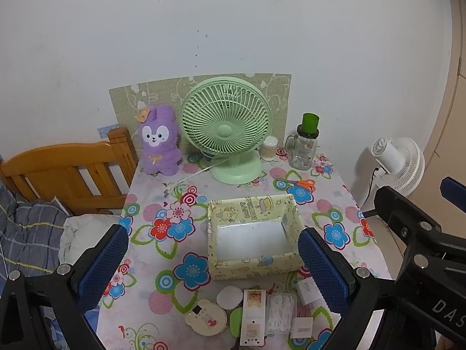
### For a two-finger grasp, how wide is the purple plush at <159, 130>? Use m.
0.114 m.

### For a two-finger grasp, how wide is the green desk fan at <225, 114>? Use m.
0.213 m.

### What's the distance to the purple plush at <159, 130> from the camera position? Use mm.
612 mm.

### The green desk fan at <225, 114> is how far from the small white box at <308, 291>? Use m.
0.416 m.

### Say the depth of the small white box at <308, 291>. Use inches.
13.0 in.

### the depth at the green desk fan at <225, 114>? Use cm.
42.6 cm.

